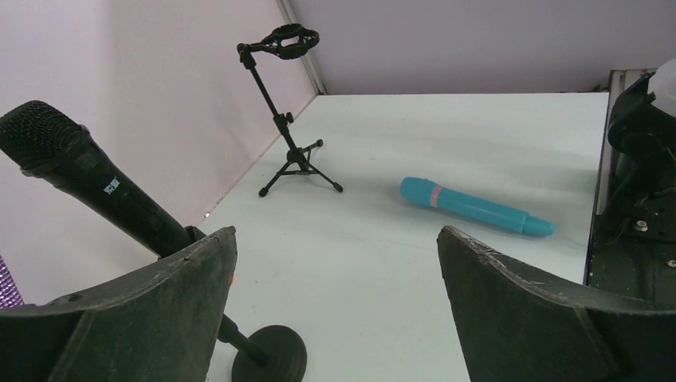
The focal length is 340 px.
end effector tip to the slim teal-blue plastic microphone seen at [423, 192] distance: 44.3 centimeters
